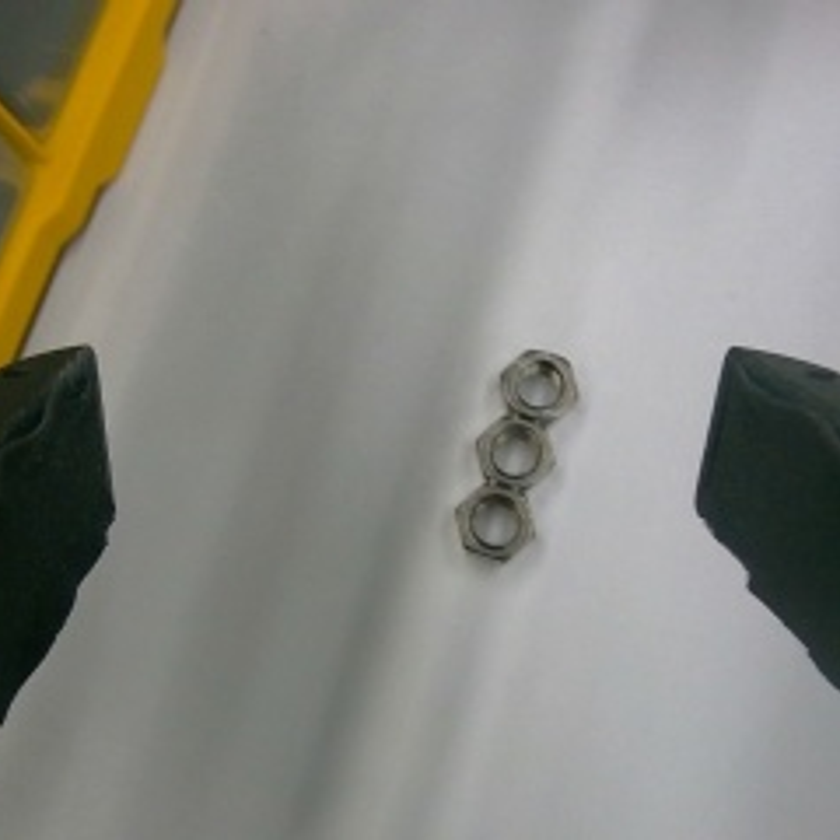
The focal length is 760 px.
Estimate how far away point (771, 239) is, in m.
0.233
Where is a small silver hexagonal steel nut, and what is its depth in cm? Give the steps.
Location: (498, 505)
Edge pixels: (460, 523), (533, 523)
Size in pixels = 533 - 460 = 73 px
True size ≈ 2.1 cm
Depth = focal length · true size / size in pixels = 760 · 2.1 / 73 = 21.9 cm
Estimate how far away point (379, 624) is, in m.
0.222
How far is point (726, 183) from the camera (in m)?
0.239
